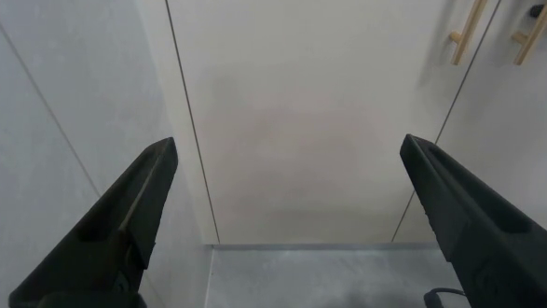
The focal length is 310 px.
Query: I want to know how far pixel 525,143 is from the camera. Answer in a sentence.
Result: The z-distance from the camera to pixel 525,143 is 481 millimetres.
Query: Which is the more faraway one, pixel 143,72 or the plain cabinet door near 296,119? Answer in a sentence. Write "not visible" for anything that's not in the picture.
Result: Of pixel 143,72 and the plain cabinet door near 296,119, the camera is farther from the plain cabinet door near 296,119.
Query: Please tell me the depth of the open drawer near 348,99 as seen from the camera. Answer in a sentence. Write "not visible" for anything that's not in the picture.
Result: not visible
